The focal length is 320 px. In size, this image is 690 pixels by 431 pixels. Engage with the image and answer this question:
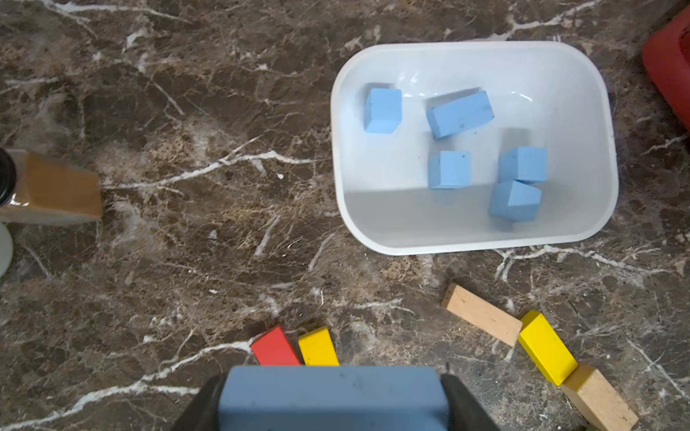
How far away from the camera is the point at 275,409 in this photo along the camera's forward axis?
0.08 m

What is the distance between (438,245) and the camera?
10.22 inches

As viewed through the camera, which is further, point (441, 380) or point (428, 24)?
point (428, 24)

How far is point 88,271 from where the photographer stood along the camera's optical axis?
283 mm

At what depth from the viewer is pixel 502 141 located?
33.9cm

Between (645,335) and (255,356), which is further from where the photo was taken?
(645,335)

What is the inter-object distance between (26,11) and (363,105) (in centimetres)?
33.7

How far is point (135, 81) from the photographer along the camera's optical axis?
300mm

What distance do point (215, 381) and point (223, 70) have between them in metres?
0.30

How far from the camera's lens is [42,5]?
0.29 metres

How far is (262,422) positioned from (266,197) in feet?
0.80

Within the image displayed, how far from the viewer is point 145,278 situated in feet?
0.95

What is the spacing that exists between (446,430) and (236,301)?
249 mm

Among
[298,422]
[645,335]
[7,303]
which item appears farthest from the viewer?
[645,335]

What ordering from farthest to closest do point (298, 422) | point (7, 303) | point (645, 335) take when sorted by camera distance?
point (645, 335) → point (7, 303) → point (298, 422)

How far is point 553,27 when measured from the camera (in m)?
0.36

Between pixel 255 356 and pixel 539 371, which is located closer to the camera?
pixel 255 356

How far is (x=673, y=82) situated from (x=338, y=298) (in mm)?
403

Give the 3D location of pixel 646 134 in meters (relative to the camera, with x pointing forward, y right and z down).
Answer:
(0.365, 0.332, -0.084)

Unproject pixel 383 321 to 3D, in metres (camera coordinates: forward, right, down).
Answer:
(0.313, 0.037, 0.097)

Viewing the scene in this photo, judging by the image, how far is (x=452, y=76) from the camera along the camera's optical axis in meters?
0.31

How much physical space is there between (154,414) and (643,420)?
48.2 cm

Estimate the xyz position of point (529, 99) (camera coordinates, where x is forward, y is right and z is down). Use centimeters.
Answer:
(34.0, 19.2, -11.4)
